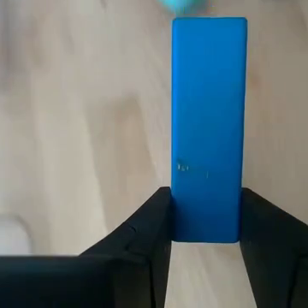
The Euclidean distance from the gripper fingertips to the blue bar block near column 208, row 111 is 3.9cm.
